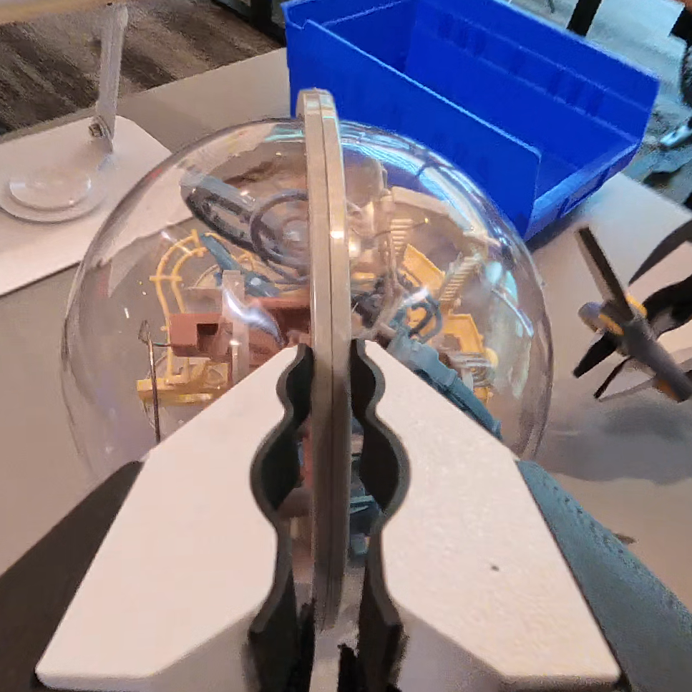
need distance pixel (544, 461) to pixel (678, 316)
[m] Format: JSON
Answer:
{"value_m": 0.123}
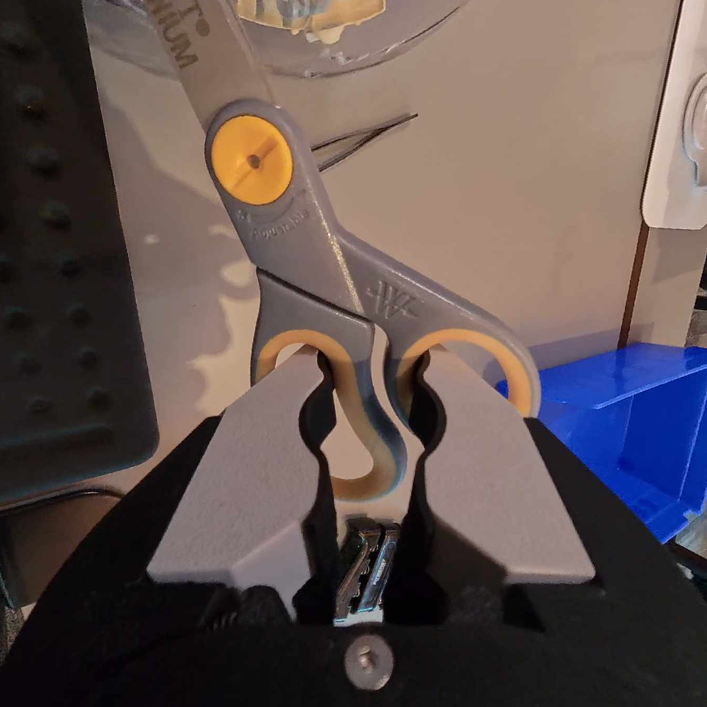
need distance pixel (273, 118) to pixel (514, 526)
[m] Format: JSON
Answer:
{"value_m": 0.092}
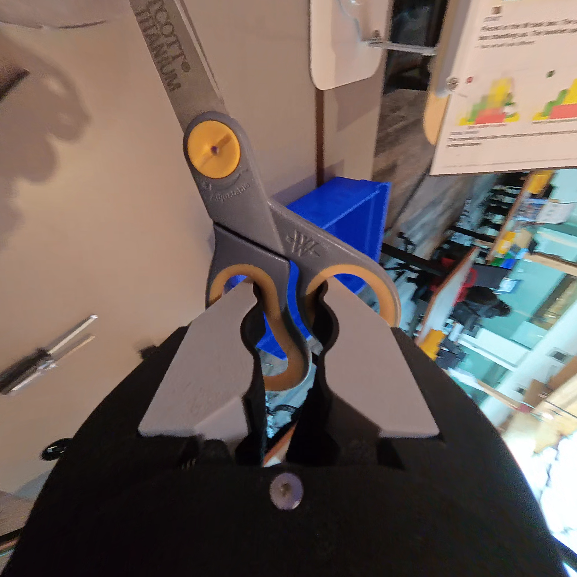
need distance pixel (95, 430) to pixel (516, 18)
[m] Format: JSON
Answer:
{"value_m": 0.461}
